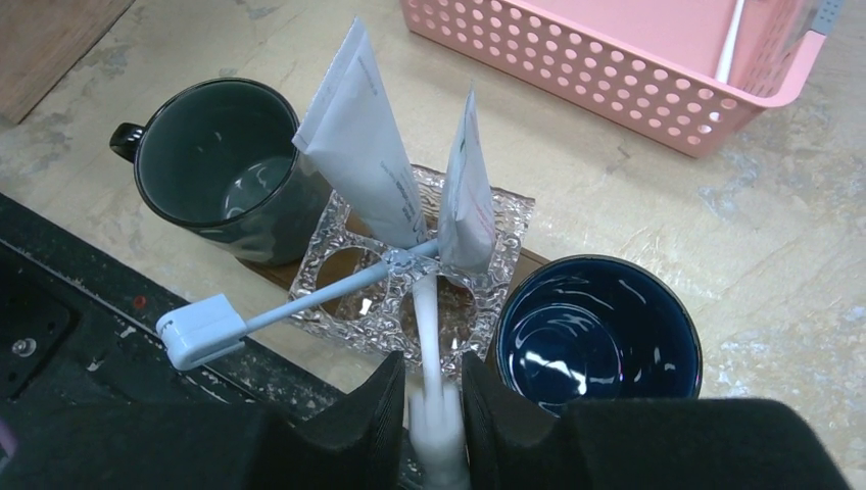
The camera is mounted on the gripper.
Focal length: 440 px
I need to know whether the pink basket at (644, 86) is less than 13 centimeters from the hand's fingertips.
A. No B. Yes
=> A. No
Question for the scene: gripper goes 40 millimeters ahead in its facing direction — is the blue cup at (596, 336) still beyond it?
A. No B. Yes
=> B. Yes
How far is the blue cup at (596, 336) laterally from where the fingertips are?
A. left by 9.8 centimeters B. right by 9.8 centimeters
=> B. right by 9.8 centimeters
